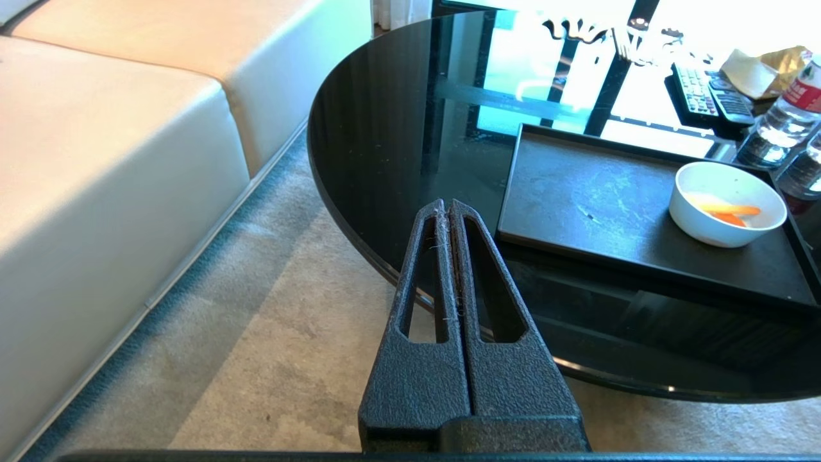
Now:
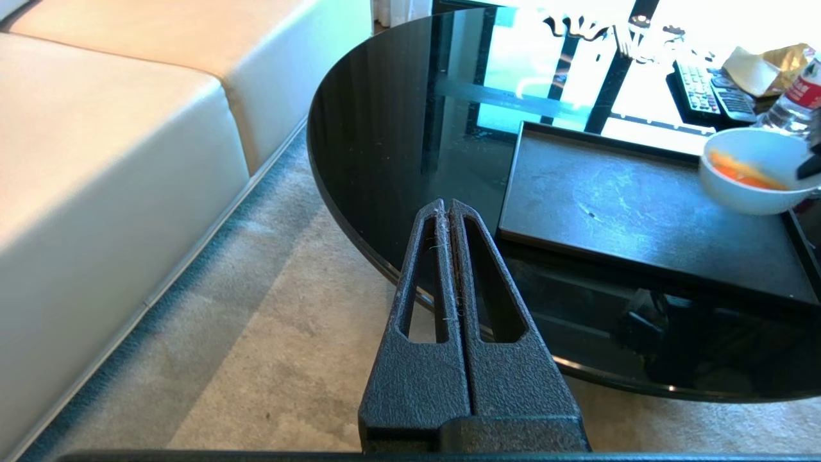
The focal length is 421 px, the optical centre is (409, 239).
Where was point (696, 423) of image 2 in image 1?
[696, 424]
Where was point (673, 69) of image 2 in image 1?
[672, 72]
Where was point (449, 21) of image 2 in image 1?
[449, 24]
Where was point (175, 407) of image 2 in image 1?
[175, 408]
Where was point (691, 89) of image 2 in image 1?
[689, 91]
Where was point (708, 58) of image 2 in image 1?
[706, 60]
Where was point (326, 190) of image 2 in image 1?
[326, 193]
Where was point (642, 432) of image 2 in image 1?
[642, 434]
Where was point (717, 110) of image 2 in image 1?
[715, 112]
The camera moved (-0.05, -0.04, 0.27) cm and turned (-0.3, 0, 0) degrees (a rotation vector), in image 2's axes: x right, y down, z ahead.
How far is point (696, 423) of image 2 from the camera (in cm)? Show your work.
In image 1: (696, 424)
Lens distortion: small
With the camera's turn undone = (696, 424) rotated by (0.3, 0, 0) degrees = (695, 421)
Shift in y = 421 − 423 = -2 px, too small to triangulate
Estimated depth ≈ 79.8 cm
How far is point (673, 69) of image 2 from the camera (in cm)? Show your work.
In image 1: (672, 72)
Lens distortion: small
With the camera's turn undone = (672, 72) rotated by (0.3, 0, 0) degrees = (673, 69)
Shift in x = 673 − 673 = 0 px, too small to triangulate
Estimated depth ≈ 82.6 cm
